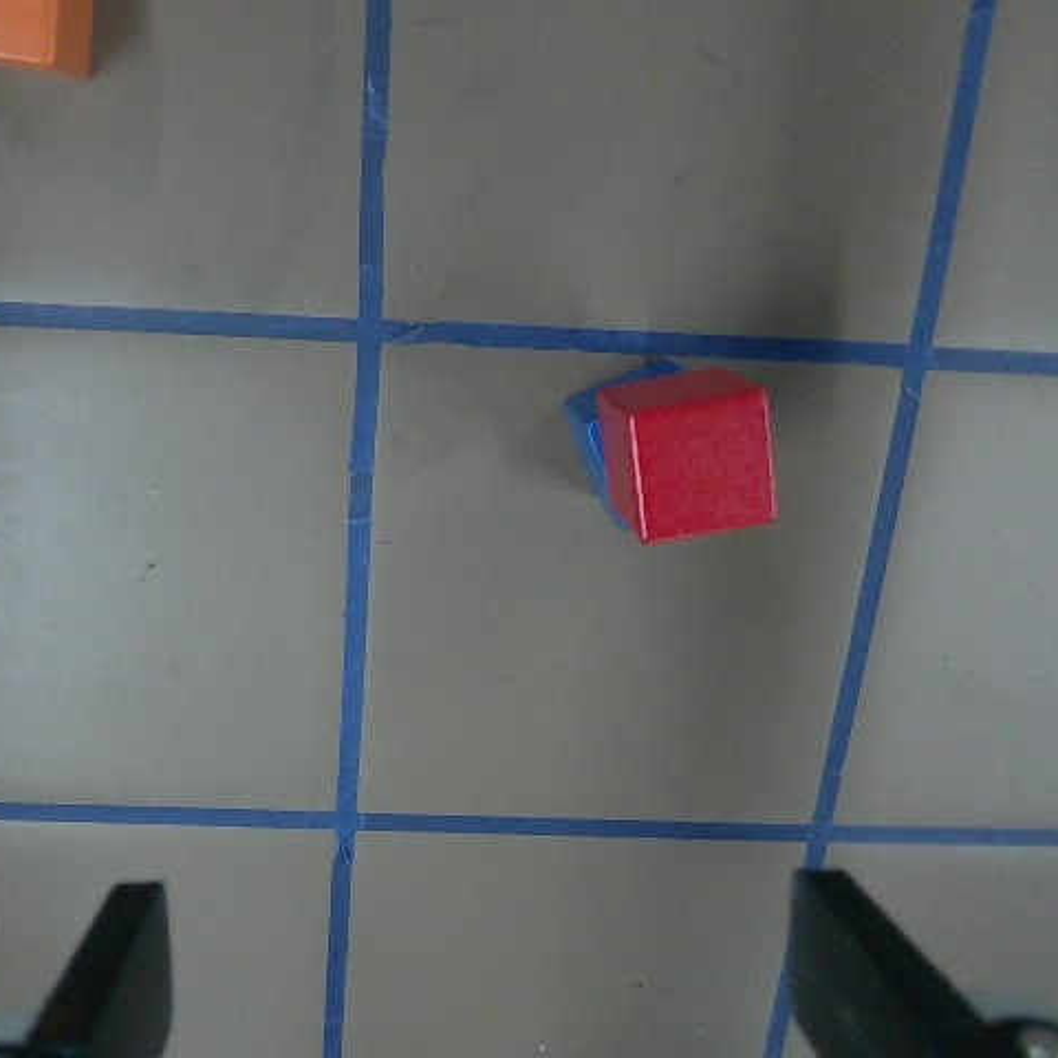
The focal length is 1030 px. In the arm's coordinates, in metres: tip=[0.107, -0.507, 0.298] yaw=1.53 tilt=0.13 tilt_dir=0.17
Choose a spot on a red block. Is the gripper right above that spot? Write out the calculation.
Red block: pixel (688, 446)
Where the gripper would land: (405, 498)
Offset right in the image ≈ 0.094 m
Offset up in the image ≈ 0.037 m
Image right, in the arm's axes = (cos(yaw), sin(yaw)) = (cos(1.53), sin(1.53)) = (0.041, 0.999)
Image up, in the arm's axes = (-sin(yaw), cos(yaw)) = (-0.999, 0.041)
Move = offset right · image right + offset up · image up = 0.094 · (0.041, 0.999) + 0.037 · (-0.999, 0.041) = (-0.033, 0.095) m
Goal = tip + move = (0.107, -0.507) + (-0.033, 0.095) = (0.074, -0.412) m
Length of the move = √((-0.033)² + 0.095²) = 0.101 m
Lined up (within 0.02 m)? 0.101 ≥ 0.02, so no
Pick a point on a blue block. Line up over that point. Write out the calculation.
Blue block: pixel (580, 408)
Where the gripper would land: (405, 498)
Offset right in the image ≈ 0.071 m
Offset up in the image ≈ 0.041 m
Image right, in the arm's axes = (cos(yaw), sin(yaw)) = (cos(1.53), sin(1.53)) = (0.041, 0.999)
Image up, in the arm's axes = (-sin(yaw), cos(yaw)) = (-0.999, 0.041)
Move = offset right · image right + offset up · image up = 0.071 · (0.041, 0.999) + 0.041 · (-0.999, 0.041) = (-0.038, 0.073) m
Goal = tip + move = (0.107, -0.507) + (-0.038, 0.073) = (0.069, -0.434) m
Length of the move = √((-0.038)² + 0.073²) = 0.082 m
Lined up to begin with (within 0.02 m)? 0.082 ≥ 0.02, so no
